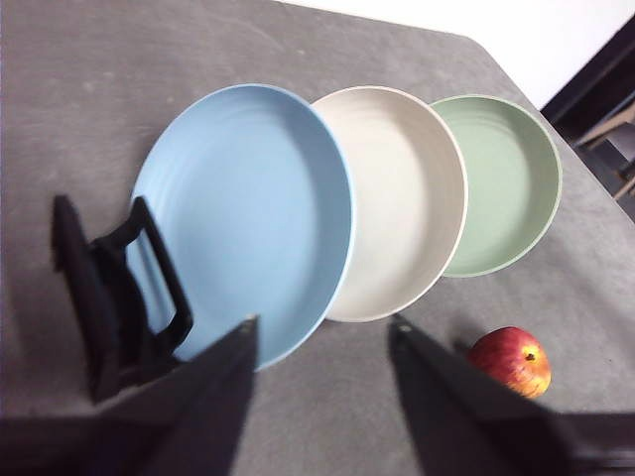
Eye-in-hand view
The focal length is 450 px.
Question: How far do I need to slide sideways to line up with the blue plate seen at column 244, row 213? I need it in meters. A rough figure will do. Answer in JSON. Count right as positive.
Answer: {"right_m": -0.06}

